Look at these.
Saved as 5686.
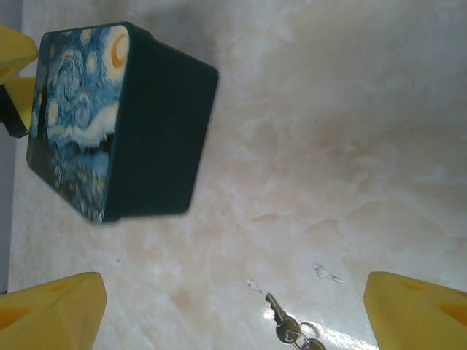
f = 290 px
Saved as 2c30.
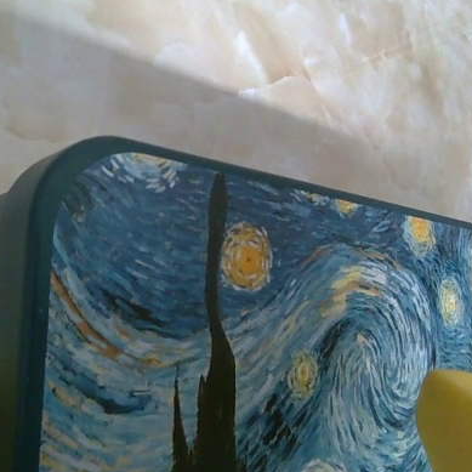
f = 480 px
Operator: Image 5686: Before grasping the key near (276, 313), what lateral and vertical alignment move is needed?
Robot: 2.7 centimetres right, 8.3 centimetres down.
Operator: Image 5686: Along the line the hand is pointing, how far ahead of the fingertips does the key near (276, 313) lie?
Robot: 5.6 centimetres.
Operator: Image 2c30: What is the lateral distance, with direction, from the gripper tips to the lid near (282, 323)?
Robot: 2.0 centimetres right.
